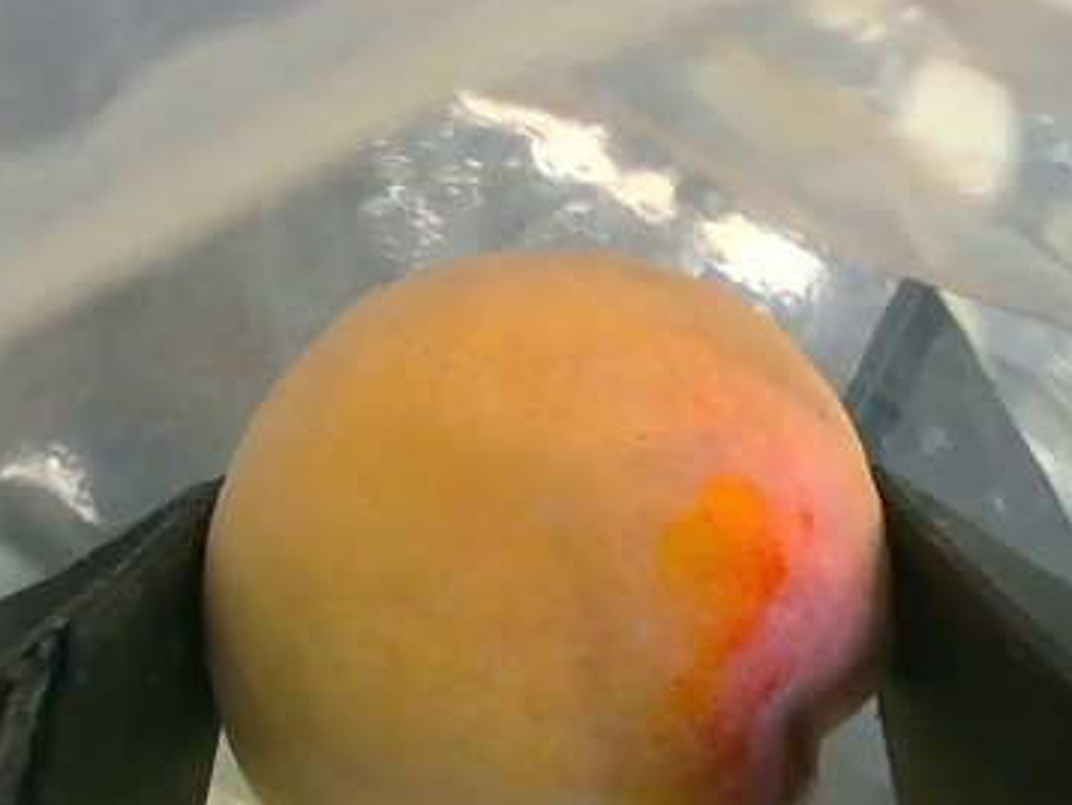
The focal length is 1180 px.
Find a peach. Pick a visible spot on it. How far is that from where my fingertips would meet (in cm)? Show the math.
Where the fingertips would meet: pixel (553, 506), depth ≈ 14.9 cm
Peach: pixel (545, 536), depth ≈ 10.4 cm
Forward = object depth - fingertip depth = 10.4 - 14.9 = -4.5 cm
Right of the fingertips ≈ 0.0 cm
Down from the fingertips ≈ -0.3 cm
Total distance = sqrt(forward^2 + right^2 + down^2) = sqrt((-4.5)^2 + 0.0^2 + (-0.3)^2) = 4.5 cm
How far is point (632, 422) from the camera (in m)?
0.109
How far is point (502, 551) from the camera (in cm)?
10.4
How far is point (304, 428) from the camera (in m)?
0.116
